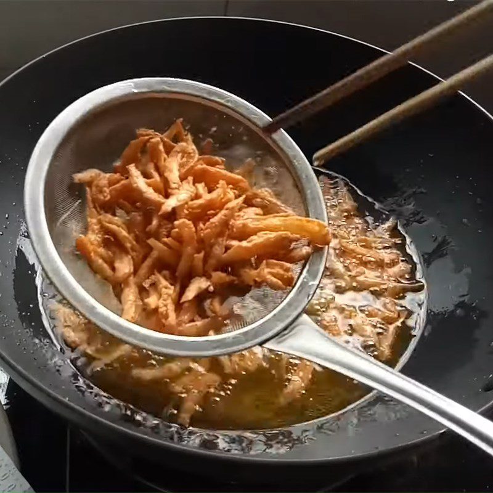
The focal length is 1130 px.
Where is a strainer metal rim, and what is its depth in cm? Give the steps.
Position in the image: (103, 312)
Endpoints: (44, 132), (295, 317)
Size in pixels = sqrt((295 - 44)^2 + (317 - 132)^2) = 312 px
True size: about 14.1 cm
Depth = focal length * true size / size in pixels = 1130 * 14.1 / 312 = 51.1 cm
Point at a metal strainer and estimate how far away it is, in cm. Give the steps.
Position in the image: (101, 150)
Endpoints: (39, 142), (320, 270)
Size in pixels = sqrt((320 - 39)^2 + (270 - 142)^2) = 309 px
True size: about 14.7 cm
Depth = focal length * true size / size in pixels = 1130 * 14.7 / 309 = 53.8 cm
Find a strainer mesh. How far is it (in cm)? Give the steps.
Position in the image: (111, 144)
Endpoints: (46, 179), (294, 179)
Size in pixels = 294 - 46 = 248 px
True size: about 12.2 cm
Depth = focal length * true size / size in pixels = 1130 * 12.2 / 248 = 55.6 cm
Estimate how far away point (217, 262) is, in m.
0.511
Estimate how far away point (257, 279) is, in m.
0.514
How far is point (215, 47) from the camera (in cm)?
59.8
